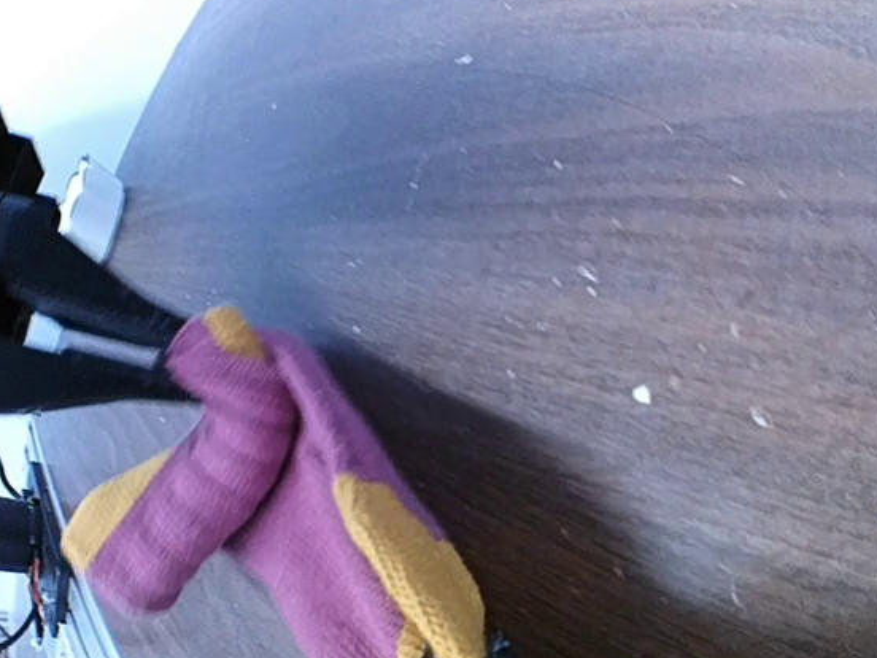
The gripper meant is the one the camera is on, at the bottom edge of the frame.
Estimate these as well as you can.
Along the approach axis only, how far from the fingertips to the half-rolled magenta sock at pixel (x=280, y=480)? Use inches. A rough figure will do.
2
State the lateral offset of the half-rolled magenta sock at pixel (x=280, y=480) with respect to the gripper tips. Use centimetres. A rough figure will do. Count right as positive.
-5
